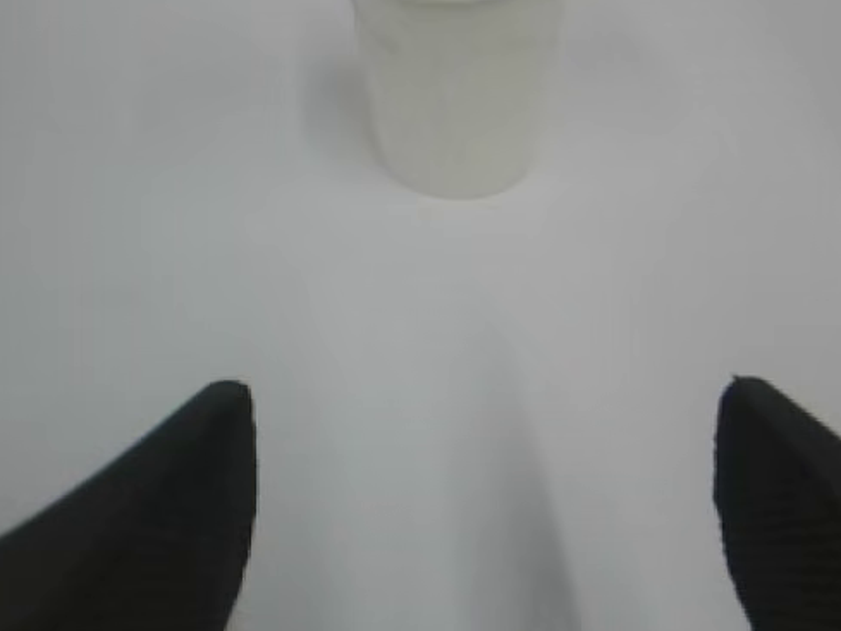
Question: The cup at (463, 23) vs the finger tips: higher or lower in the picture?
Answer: higher

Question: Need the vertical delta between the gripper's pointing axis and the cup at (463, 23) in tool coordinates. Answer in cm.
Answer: 4.3 cm up

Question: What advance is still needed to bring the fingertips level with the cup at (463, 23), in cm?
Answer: approx. 11.5 cm

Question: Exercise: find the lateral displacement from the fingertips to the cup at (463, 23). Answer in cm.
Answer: 0.5 cm left

